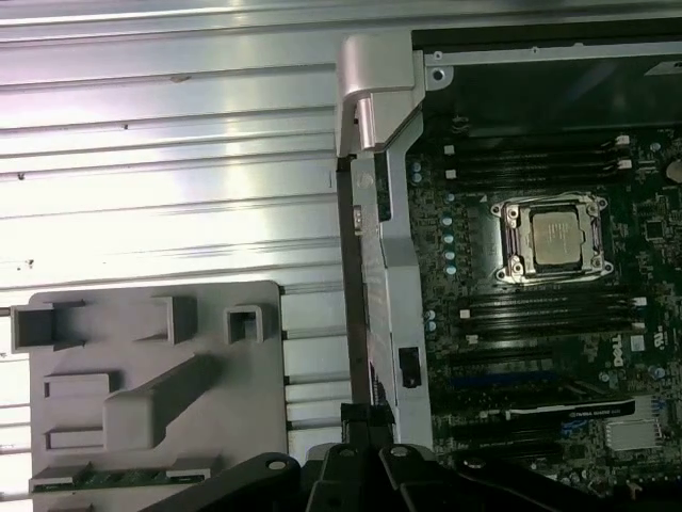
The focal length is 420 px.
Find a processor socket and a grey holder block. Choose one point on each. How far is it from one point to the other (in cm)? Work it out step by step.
Processor socket: pixel (554, 237), depth: about 35.3 cm
Grey holder block: pixel (74, 427), depth: about 35.4 cm
Offset across the image: about 43.8 cm
Depth offset = 35.4 - 35.3 = 0.1 cm
Total distance = sqrt(offset across the image^2 + depth offset^2) = sqrt(43.8^2 + 0.1^2) = 43.8 cm
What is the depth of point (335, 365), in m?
0.37
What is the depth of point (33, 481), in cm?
33.1
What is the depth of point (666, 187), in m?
0.36
